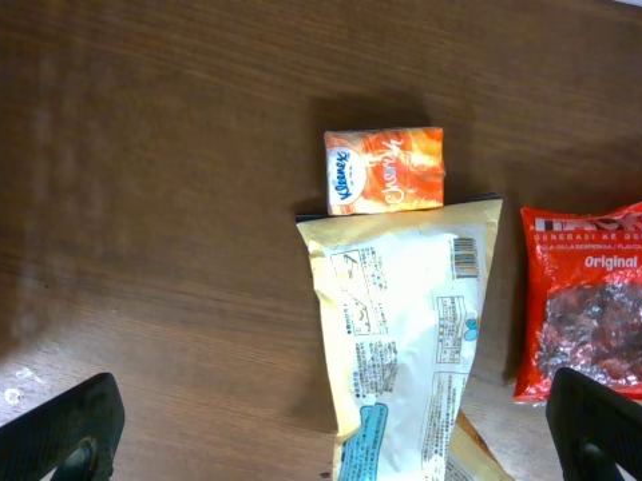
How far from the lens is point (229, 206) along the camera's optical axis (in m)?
0.307

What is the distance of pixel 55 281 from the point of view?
0.321 meters

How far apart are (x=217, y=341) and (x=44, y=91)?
20.9 centimetres

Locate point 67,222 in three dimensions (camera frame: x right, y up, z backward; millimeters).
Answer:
(-179, 13, -313)

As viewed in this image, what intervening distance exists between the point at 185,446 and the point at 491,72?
13.95 inches

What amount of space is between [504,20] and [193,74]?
21.0 centimetres

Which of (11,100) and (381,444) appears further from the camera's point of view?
(11,100)

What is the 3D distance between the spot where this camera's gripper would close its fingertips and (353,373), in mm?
192

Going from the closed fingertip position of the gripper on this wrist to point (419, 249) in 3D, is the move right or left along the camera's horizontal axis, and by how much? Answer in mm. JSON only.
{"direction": "right", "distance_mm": 59}

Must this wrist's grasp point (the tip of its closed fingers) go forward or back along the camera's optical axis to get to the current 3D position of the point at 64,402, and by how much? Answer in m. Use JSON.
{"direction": "back", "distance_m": 0.017}

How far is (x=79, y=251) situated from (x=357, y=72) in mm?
233

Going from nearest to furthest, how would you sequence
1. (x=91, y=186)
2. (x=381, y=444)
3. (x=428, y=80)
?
(x=381, y=444) → (x=428, y=80) → (x=91, y=186)

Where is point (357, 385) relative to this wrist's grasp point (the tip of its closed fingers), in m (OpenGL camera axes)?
(0.021, -0.059, -0.181)

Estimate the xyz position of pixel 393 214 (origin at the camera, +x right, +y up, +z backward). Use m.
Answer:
(0.047, 0.017, -0.277)

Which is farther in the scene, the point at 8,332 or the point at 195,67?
the point at 8,332

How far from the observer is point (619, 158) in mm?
291

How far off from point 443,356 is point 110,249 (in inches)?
9.43

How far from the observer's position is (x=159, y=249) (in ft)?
1.029

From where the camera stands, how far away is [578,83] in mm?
284

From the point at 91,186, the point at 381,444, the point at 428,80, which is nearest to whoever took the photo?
the point at 381,444

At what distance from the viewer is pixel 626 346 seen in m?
0.280

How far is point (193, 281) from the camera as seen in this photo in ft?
1.039

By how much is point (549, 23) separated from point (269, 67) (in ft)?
0.614

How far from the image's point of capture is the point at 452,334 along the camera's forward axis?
0.256 m

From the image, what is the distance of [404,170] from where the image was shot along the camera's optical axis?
26.9cm

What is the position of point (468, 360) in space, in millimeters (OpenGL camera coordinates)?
(87, -70, -251)
